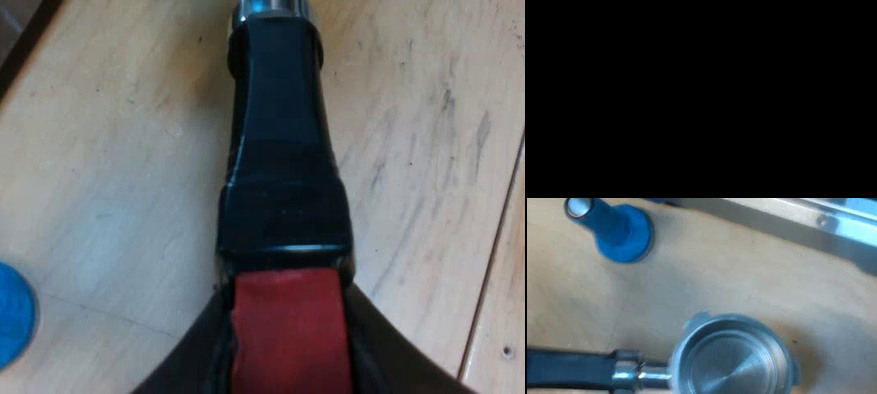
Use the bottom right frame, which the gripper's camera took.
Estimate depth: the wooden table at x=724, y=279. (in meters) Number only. 0.330
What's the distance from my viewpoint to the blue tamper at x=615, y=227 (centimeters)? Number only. 31.4
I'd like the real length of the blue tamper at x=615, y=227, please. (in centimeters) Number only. 7.2
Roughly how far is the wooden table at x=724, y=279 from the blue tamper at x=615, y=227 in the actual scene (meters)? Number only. 0.092
